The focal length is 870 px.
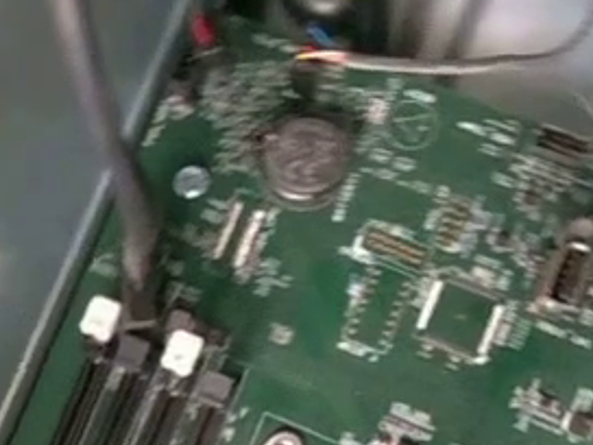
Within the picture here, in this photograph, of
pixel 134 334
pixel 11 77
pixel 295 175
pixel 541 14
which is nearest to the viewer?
pixel 11 77

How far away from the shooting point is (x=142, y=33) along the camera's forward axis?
0.199 meters

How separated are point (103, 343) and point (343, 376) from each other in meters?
0.057

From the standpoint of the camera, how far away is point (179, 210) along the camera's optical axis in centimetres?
21.4

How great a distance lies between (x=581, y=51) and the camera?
0.236 meters

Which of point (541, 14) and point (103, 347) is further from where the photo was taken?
point (541, 14)

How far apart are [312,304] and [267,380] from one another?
0.021 m

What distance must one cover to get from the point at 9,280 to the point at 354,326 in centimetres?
8.1

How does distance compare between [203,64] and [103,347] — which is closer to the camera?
[103,347]

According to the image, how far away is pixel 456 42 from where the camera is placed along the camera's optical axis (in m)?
0.240

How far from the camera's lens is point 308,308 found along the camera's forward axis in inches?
8.18

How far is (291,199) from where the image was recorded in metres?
0.208

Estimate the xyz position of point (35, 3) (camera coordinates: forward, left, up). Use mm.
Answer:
(145, 43, 36)

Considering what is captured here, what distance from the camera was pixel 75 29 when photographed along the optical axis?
0.129 m

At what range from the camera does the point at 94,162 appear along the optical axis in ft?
0.652

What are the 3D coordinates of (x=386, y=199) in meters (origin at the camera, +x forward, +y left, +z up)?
(0.214, -0.021, 0.005)

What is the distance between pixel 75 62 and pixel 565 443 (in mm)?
139
